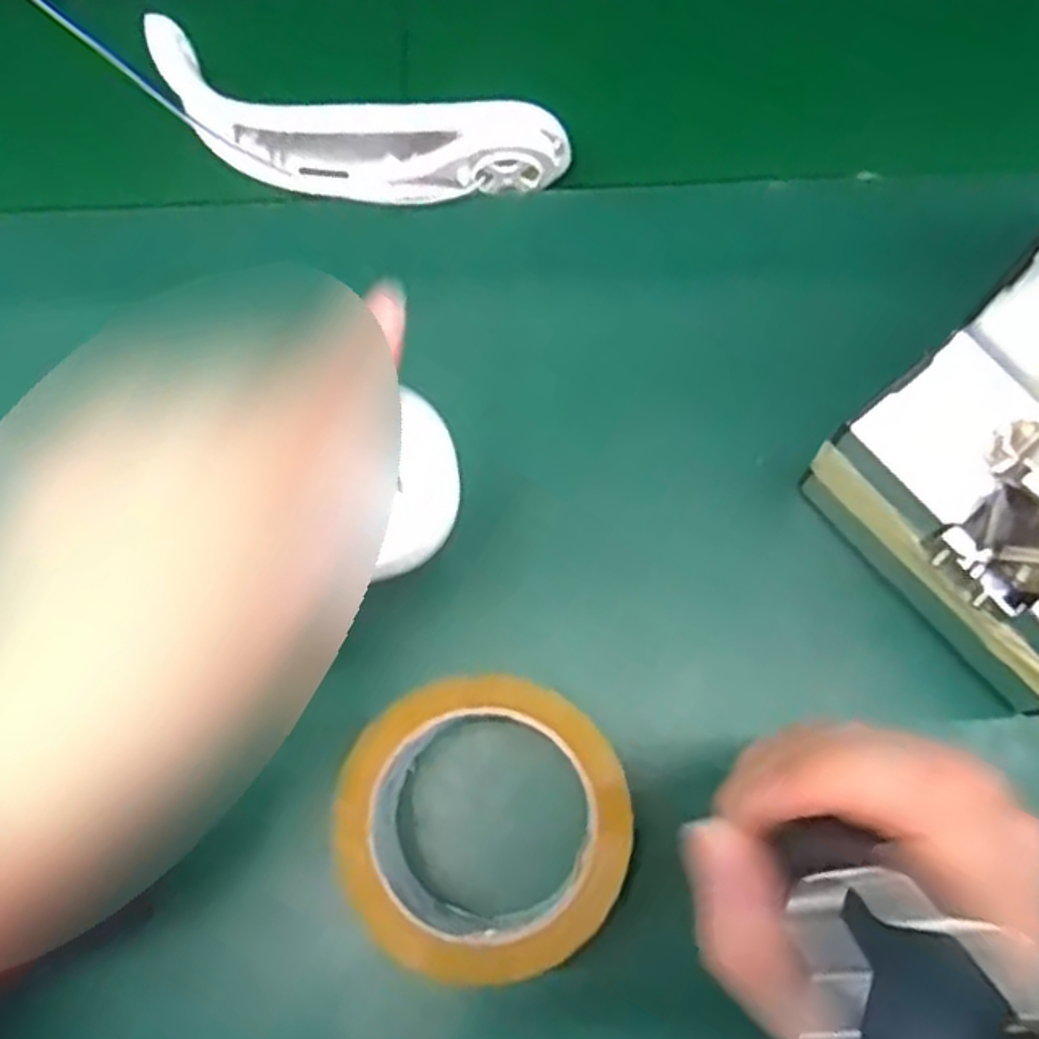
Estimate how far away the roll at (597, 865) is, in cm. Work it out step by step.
Endpoints: (482, 675), (482, 986)
True span ≈ 11.6 cm
Span in the image = 986 − 675 = 311 px
Focal length ≈ 990 px
Depth = focal length × true span ÷ span in the image = 990 × 11.6 ÷ 311 = 36.9 cm
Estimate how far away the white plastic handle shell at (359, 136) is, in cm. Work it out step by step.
Endpoints: (151, 58), (572, 161)
True span ≈ 19.6 cm
Span in the image = √((572 − 151)² + (161 − 58)²) = 433 px
Depth = focal length × true span ÷ span in the image = 990 × 19.6 ÷ 433 = 44.8 cm
